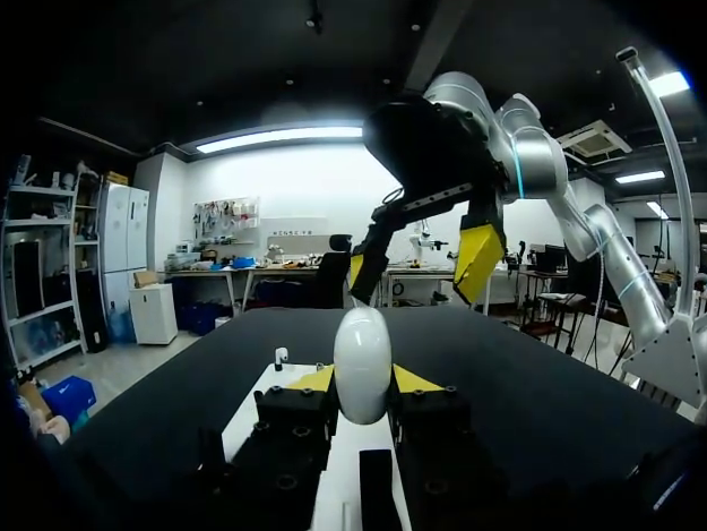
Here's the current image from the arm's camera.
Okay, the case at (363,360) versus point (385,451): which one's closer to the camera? the case at (363,360)
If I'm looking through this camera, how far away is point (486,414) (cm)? around 19.1 centimetres
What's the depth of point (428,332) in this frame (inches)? around 19.0 inches
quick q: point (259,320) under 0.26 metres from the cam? no
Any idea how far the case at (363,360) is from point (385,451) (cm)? around 8.1 centimetres
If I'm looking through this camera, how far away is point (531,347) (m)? around 0.345 metres
